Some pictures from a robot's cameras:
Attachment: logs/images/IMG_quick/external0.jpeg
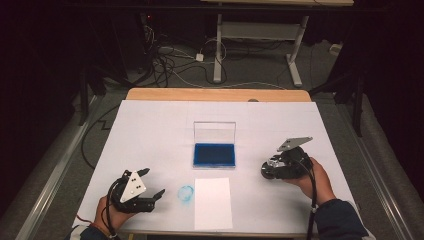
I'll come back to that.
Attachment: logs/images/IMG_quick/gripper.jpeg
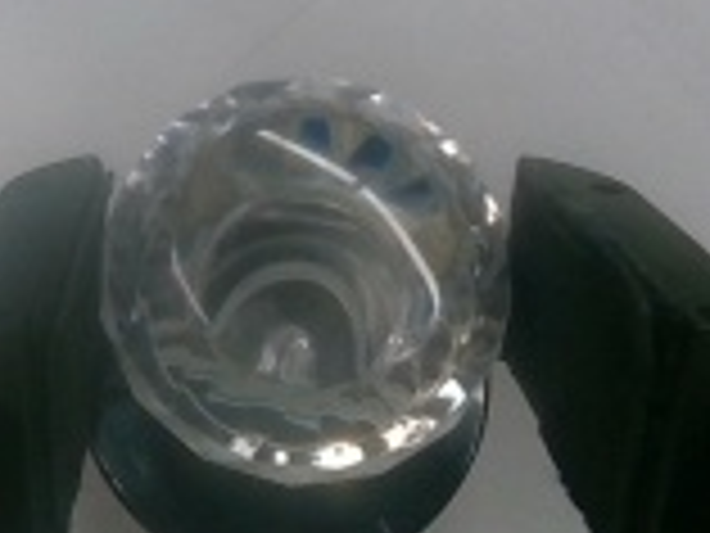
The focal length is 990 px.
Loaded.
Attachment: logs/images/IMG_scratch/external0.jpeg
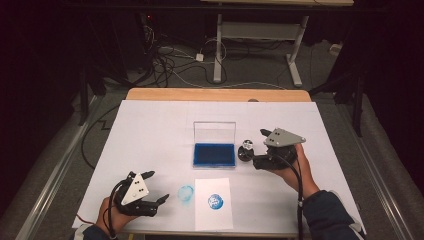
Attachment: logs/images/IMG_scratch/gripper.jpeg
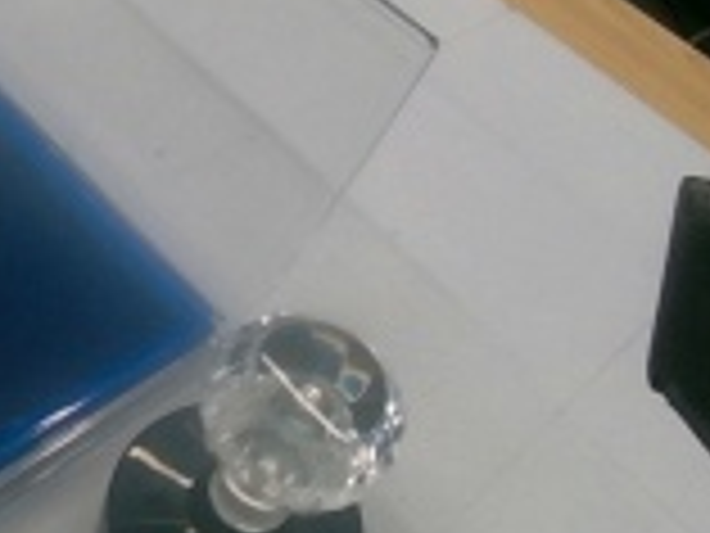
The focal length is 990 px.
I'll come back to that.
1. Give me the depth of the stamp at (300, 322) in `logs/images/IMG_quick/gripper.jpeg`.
Around 0.094 meters
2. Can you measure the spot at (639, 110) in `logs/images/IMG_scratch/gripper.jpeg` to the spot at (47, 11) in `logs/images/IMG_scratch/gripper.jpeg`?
Around 0.228 meters
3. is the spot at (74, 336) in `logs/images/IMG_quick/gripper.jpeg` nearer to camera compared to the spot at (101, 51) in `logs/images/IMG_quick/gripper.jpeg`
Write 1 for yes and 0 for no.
1
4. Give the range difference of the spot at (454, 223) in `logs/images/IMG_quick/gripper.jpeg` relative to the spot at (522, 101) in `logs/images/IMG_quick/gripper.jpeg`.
Around -0.076 meters
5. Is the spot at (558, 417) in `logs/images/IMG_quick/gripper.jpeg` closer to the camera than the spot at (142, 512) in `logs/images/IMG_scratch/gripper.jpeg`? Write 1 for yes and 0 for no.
1
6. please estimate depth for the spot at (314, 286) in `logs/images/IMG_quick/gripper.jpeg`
Around 0.094 meters
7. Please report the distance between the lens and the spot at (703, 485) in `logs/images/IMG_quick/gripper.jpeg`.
Around 0.079 meters
